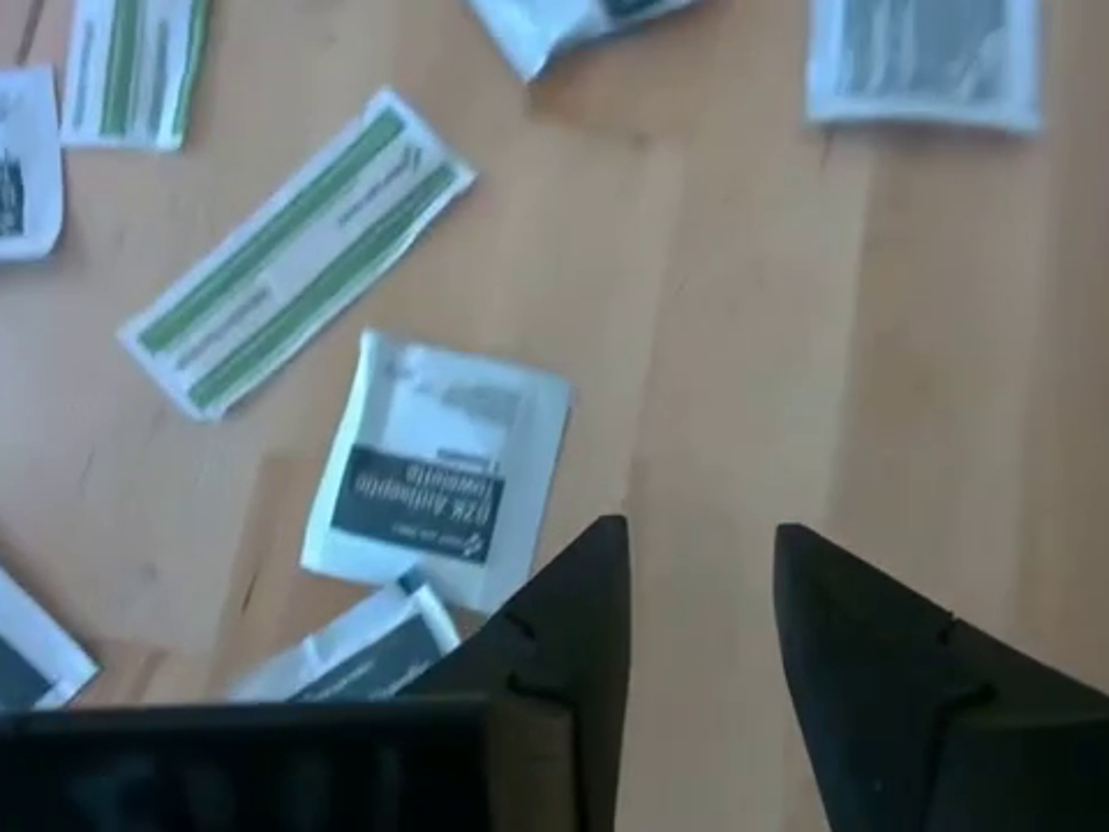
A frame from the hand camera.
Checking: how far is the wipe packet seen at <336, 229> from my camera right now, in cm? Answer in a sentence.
The range from the camera to the wipe packet seen at <336, 229> is 18.4 centimetres.
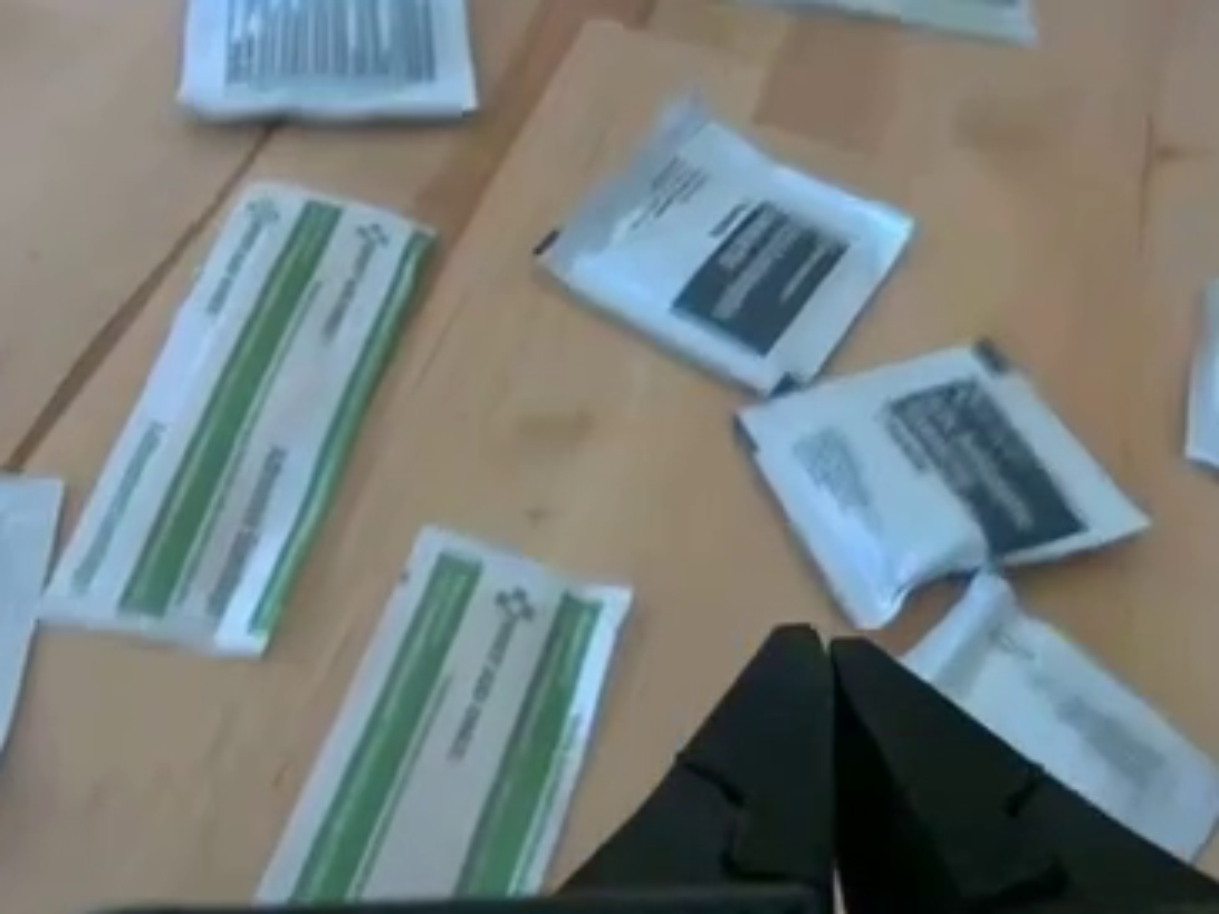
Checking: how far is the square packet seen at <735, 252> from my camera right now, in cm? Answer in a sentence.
The range from the camera to the square packet seen at <735, 252> is 21.0 centimetres.
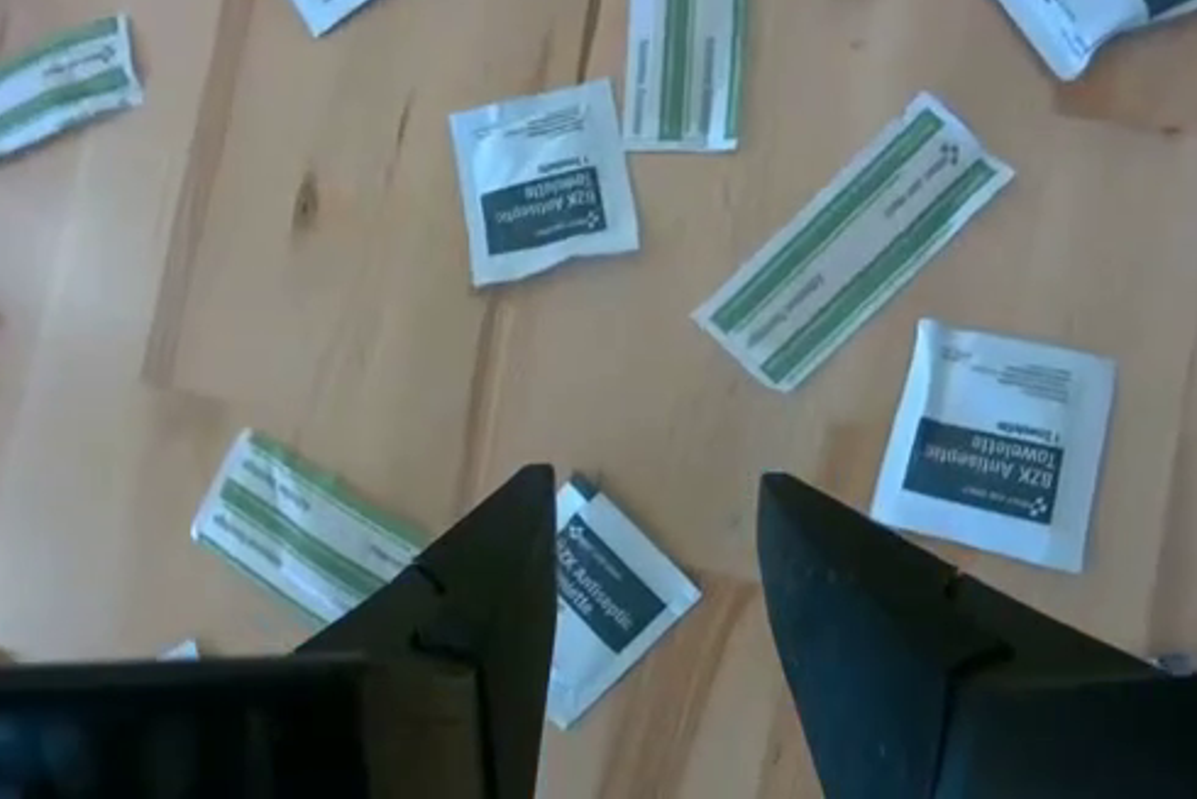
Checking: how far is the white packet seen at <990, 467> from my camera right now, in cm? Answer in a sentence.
The range from the camera to the white packet seen at <990, 467> is 20.9 centimetres.
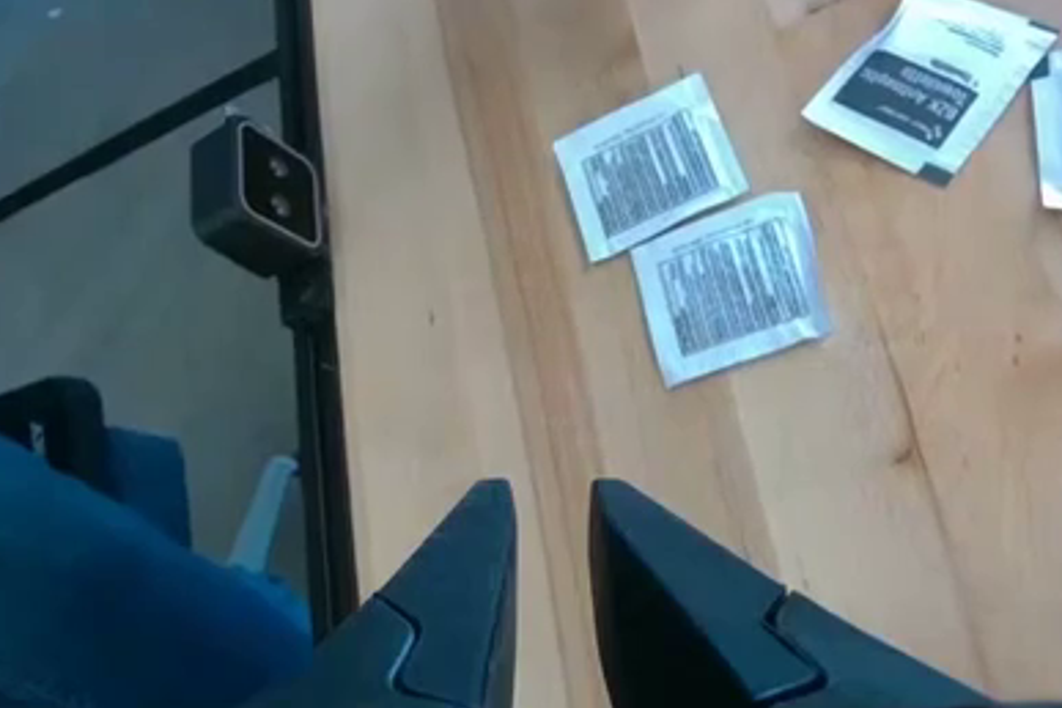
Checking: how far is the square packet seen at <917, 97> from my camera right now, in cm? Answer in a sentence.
The range from the camera to the square packet seen at <917, 97> is 26.9 centimetres.
